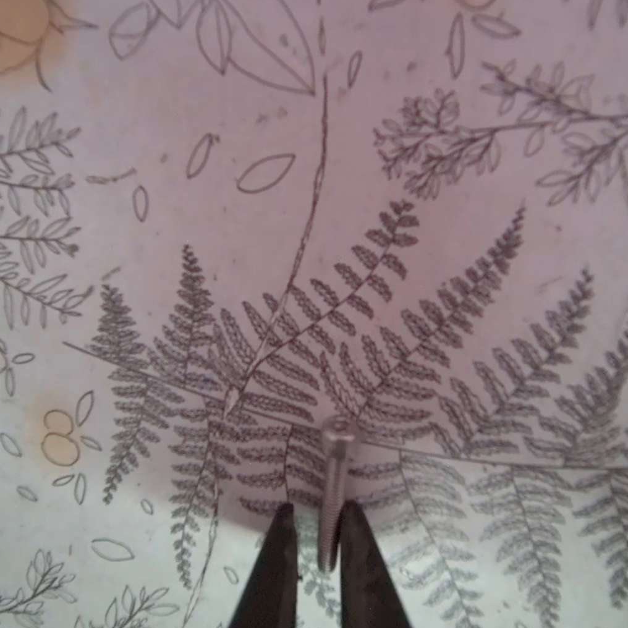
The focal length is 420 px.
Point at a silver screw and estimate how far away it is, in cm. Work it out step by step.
Position in the image: (338, 431)
Opposite edges: (335, 563), (339, 416)
Apparent size = sqrt((339 - 335)^2 + (563 - 416)^2) = 147 px
True size: about 3.4 cm
Depth = focal length * true size / apparent size = 420 * 3.4 / 147 = 9.7 cm
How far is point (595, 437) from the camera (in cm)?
8.7
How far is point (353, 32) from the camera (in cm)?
7.4
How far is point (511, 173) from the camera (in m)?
0.077
